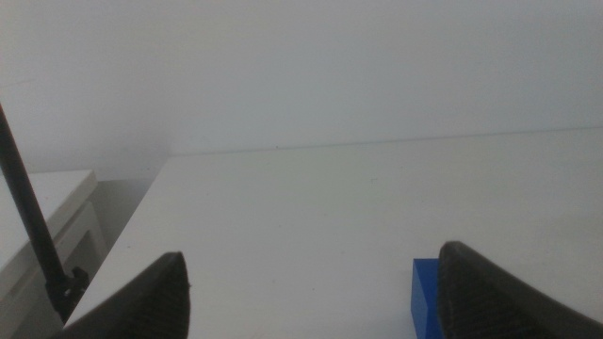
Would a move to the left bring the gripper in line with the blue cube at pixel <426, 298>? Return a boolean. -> false
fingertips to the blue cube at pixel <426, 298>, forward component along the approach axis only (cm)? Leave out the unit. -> 13.7
